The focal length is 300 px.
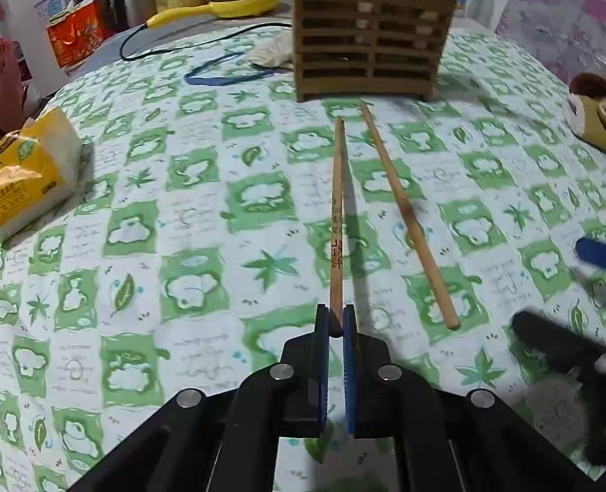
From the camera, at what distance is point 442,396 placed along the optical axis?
0.231 feet

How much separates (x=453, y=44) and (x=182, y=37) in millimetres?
472

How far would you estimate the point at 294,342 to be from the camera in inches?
3.92

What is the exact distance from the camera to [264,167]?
0.689ft

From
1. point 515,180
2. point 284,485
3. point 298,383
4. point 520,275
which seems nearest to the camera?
point 298,383

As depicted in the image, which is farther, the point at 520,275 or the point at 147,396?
the point at 520,275

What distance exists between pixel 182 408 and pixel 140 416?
9.3 centimetres

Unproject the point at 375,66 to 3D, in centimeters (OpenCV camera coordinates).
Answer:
(6.3, -16.6, 23.4)

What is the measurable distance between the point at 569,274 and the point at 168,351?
10.64 inches

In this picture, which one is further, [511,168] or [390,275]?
[511,168]

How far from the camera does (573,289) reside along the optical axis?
148 millimetres

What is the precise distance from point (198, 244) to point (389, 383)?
0.142 metres

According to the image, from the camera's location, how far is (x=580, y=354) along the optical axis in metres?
0.066

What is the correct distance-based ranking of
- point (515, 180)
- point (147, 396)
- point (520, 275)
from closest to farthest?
point (147, 396)
point (520, 275)
point (515, 180)

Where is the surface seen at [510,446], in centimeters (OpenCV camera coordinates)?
(4.7, 4.9, 4.6)

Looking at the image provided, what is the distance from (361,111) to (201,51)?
0.269 metres

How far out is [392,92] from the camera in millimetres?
258

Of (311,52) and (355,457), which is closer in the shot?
(355,457)

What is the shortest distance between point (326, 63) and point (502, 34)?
706mm

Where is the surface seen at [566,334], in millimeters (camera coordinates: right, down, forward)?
(99, 35, 77)

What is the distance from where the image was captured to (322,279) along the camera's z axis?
0.165 metres

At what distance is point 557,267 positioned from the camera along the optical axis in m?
0.158

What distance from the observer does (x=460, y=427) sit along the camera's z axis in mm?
61
